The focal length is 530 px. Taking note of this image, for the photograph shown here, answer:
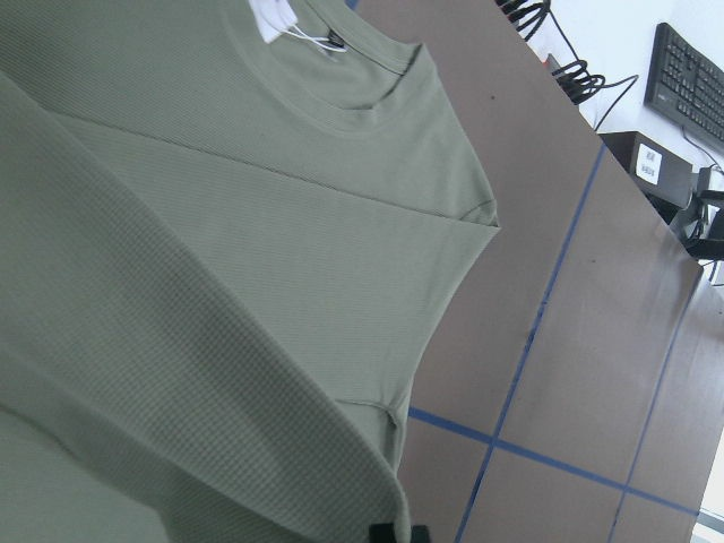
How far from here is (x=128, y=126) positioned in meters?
0.329

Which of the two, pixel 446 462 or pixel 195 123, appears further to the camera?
pixel 446 462

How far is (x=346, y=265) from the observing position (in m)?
0.447

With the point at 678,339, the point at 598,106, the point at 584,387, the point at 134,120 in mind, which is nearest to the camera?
the point at 134,120

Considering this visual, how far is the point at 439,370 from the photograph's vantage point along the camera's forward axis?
1.772ft

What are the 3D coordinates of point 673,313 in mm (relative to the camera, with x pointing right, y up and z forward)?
(527, -67, 891)

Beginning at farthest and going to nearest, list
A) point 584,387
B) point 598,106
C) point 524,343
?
point 598,106 > point 584,387 > point 524,343

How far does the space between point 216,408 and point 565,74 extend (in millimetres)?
679

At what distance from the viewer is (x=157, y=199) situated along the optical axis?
34.5 cm

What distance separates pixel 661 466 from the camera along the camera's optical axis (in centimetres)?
93.9

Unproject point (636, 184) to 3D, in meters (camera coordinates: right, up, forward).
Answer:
(0.426, 0.140, 0.818)

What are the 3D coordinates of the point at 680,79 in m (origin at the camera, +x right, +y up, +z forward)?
(0.589, 0.361, 0.971)

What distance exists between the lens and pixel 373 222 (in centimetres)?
45.9

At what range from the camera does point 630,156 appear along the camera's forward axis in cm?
80.4

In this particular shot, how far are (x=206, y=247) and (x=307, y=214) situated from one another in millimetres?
86

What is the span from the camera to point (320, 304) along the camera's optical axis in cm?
43.4

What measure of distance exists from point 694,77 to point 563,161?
59.0 centimetres

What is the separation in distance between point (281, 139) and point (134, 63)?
111mm

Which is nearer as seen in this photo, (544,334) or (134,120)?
(134,120)

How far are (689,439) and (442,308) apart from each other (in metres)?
0.792

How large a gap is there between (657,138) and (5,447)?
1064 millimetres

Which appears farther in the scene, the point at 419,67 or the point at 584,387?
the point at 584,387

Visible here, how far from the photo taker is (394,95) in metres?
0.459
